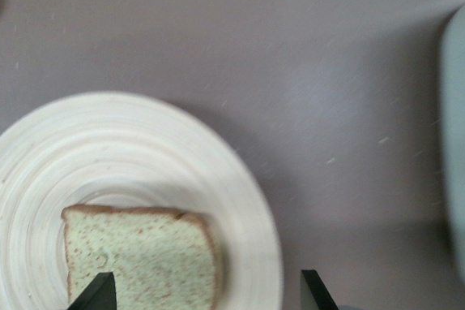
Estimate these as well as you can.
Input: Distance and direction, both horizontal and vertical, from the gripper's aim to the plate at [103, 148] in inches?
Output: 4.0 in to the left / 2.3 in up.
Input: Say whether the bread at [160, 251] is less than 7 in from the pincer tips. Write 1 for yes and 0 for no.
Output: 1
Input: Tell me how far into the scene the plate at [103, 148] sits, measured from the camera. Measure in inches.
Output: 11.1 in.
